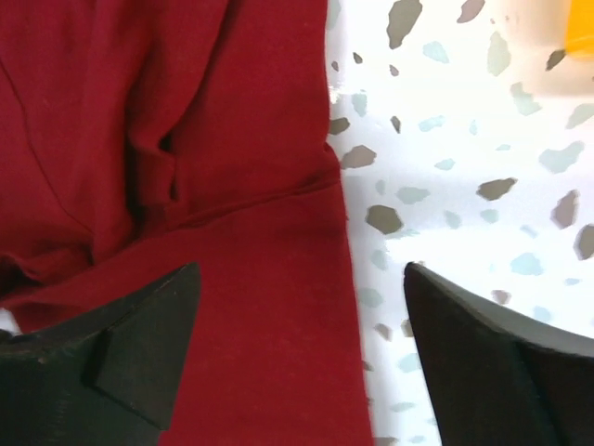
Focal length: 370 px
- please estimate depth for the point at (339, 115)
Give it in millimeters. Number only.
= 194
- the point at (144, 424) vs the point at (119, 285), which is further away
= point at (119, 285)
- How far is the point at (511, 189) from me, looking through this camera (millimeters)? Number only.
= 195
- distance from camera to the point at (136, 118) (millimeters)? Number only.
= 186
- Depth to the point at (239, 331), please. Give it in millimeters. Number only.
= 225
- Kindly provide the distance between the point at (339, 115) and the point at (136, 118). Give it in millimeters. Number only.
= 105
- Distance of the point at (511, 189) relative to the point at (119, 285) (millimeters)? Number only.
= 223
